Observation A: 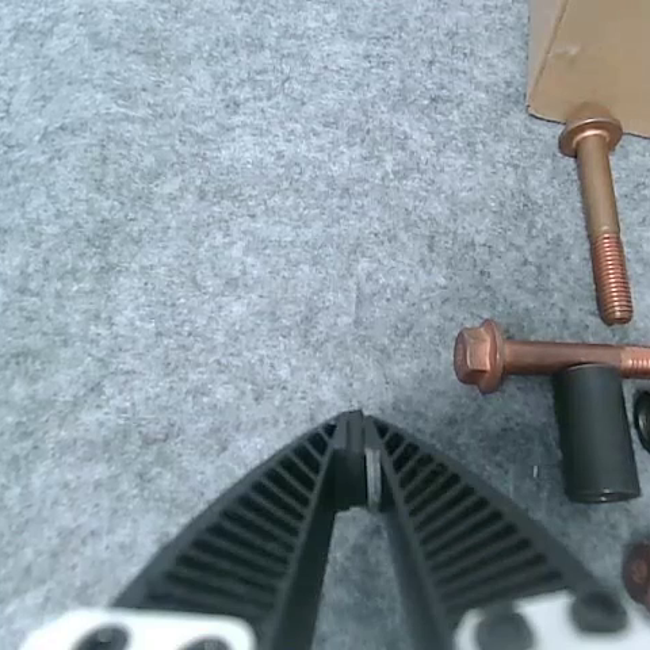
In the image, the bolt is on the right.
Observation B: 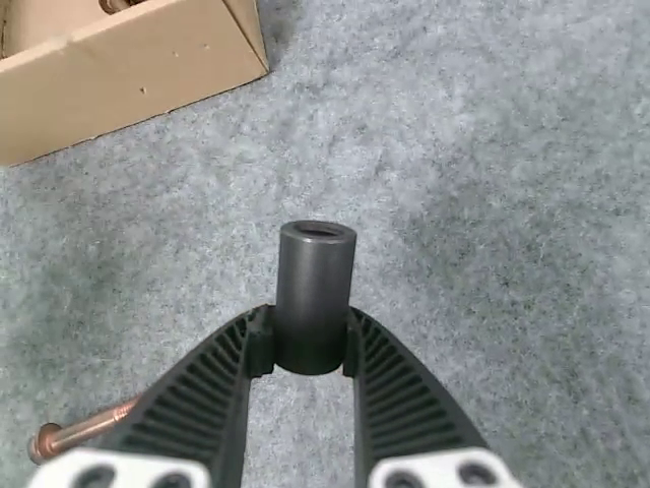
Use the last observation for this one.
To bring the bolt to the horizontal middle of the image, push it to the right.
